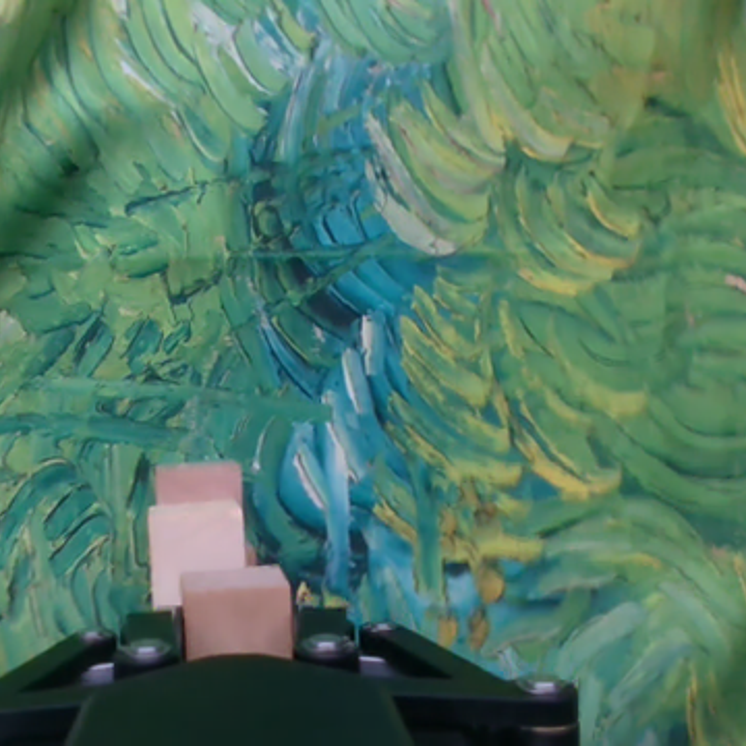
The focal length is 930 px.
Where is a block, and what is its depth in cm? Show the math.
Location: (197, 531)
Opposite edges: (151, 557), (245, 549)
Size in the image = sqrt((245 - 151)^2 + (557 - 549)^2) = 94 px
Real size: about 3.0 cm
Depth = focal length * real size / size in the image = 930 * 3.0 / 94 = 29.7 cm
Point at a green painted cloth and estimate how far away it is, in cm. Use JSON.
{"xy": [359, 245], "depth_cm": 36.4}
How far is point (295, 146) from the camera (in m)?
0.36
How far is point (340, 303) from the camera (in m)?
0.36
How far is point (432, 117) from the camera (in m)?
0.37
